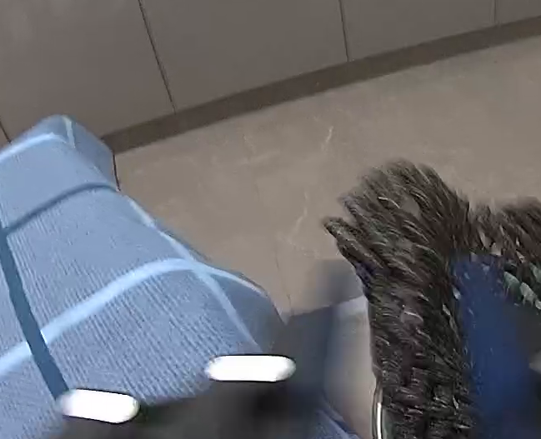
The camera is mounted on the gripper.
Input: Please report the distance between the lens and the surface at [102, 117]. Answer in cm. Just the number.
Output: 115.6
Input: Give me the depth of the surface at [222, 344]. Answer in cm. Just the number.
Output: 23.5
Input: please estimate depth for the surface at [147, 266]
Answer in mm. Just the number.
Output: 279
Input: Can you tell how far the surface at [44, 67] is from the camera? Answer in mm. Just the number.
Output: 1035
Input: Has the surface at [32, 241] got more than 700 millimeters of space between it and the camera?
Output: No
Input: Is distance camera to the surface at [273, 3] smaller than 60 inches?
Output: Yes
